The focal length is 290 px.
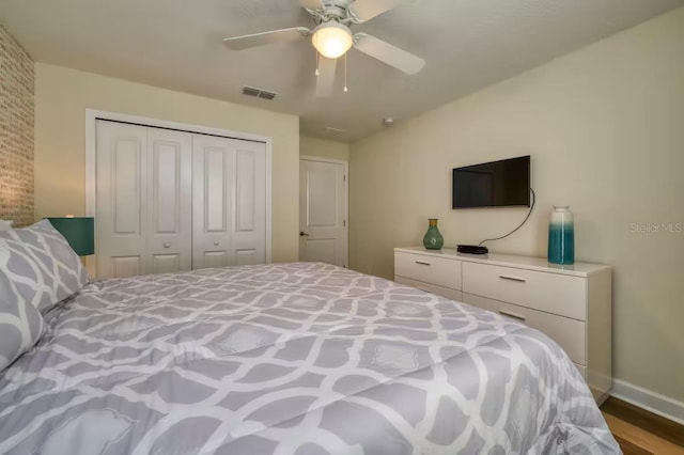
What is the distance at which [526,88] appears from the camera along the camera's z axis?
232 centimetres

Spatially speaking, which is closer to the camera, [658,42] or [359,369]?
[359,369]

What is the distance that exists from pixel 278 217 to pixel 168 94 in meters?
1.58

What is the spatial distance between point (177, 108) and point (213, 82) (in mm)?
508

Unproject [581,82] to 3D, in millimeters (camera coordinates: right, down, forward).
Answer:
(1671, -1009, 2014)

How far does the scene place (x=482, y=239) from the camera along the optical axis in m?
2.70

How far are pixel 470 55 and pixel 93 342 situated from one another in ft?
8.61

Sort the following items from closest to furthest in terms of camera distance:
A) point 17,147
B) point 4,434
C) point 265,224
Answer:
point 4,434 → point 17,147 → point 265,224

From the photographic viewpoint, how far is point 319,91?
200 cm

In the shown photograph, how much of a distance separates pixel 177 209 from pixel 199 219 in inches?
8.3

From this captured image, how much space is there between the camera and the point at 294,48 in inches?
81.0

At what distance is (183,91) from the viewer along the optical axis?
9.06 ft

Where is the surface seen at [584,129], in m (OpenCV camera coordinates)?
(1.68, -0.68, 2.01)

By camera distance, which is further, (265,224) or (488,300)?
(265,224)

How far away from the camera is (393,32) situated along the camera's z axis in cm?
185

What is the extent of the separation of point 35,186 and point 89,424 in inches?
106

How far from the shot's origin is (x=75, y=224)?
1988 millimetres

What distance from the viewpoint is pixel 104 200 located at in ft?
8.28

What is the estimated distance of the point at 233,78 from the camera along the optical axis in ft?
8.16

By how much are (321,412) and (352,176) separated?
404 centimetres

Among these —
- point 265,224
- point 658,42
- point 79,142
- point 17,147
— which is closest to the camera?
point 658,42

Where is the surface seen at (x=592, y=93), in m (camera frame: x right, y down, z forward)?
(1.70, -0.91, 1.97)
